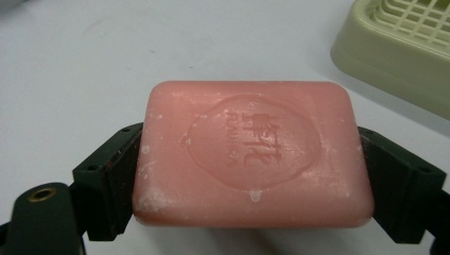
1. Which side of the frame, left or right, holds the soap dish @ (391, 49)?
right
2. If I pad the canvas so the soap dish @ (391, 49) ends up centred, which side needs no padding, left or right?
left
